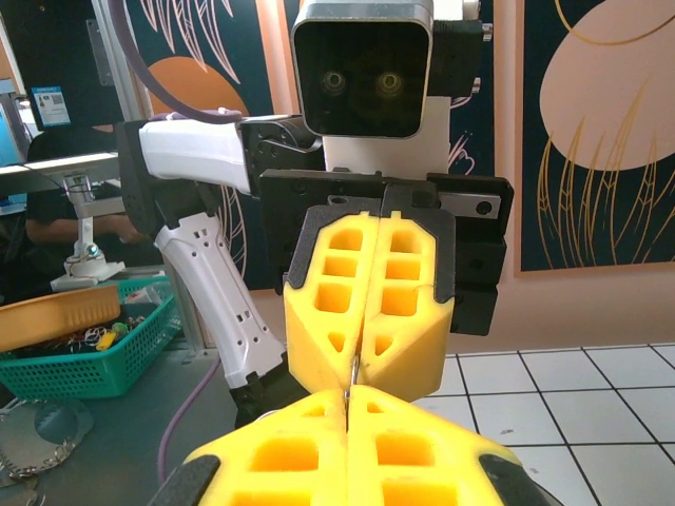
In the real scene, the point at (581,444) and the point at (474,210) are separated by 475 mm, point to point.
The picture puts the point at (505,426) at a depth of 542 mm.
Of the point at (474,210) and the point at (581,444), the lower depth value goes to the point at (474,210).
In this image, the depth of the point at (589,98) is roughly 628 mm.
Looking at the point at (539,349) and the point at (372,150), what sits nearer the lens is the point at (372,150).
The real-world distance between the point at (589,98) and the point at (539,349) is approximately 402 mm.
The point at (62,415) lies at roughly 661 mm from the camera.
